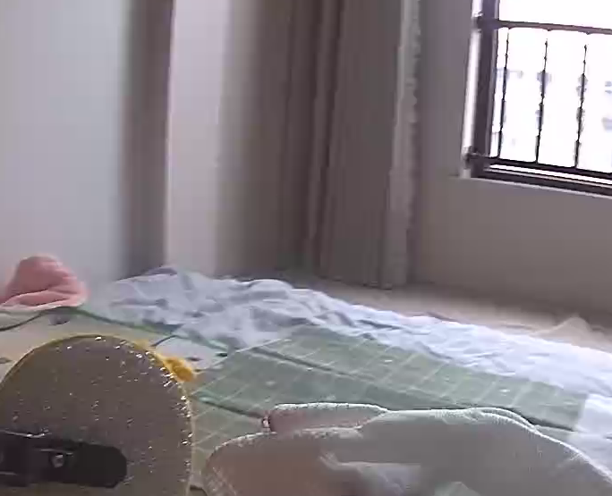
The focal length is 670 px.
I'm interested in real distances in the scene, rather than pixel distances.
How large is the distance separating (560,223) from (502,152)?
1.032 ft

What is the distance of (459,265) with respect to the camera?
216.2 cm

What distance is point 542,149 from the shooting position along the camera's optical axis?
2061 millimetres

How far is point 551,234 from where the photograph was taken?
78.87 inches

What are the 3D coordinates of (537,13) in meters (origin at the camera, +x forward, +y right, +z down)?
(2.032, 0.738, -0.801)

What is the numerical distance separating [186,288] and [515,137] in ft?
3.982

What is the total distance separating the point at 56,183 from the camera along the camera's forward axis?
1.530 m

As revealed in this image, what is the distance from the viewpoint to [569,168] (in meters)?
2.019

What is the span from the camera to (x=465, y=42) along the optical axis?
2086 mm

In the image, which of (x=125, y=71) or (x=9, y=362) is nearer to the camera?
(x=9, y=362)

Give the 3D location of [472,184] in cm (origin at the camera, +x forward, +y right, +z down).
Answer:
(211.8, 53.4, -21.4)

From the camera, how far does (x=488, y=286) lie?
2.117m

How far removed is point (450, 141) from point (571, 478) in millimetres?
2095

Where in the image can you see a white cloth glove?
(436, 468)

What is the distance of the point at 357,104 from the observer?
216.1 cm

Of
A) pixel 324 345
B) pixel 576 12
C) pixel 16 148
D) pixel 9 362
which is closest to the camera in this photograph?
pixel 9 362

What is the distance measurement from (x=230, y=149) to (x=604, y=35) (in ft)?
4.086

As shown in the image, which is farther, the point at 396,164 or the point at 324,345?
the point at 396,164
